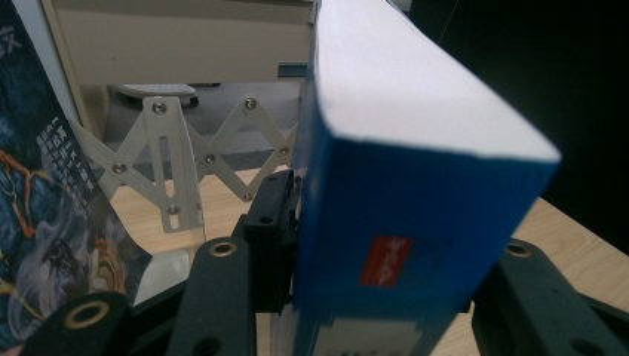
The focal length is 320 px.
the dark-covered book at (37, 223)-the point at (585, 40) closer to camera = dark-covered book at (37, 223)
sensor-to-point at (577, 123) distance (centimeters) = 101.7
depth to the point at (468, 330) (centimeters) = 28.5
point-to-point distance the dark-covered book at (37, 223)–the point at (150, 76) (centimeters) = 129.8
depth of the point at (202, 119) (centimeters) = 178.1
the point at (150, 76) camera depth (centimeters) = 127.6
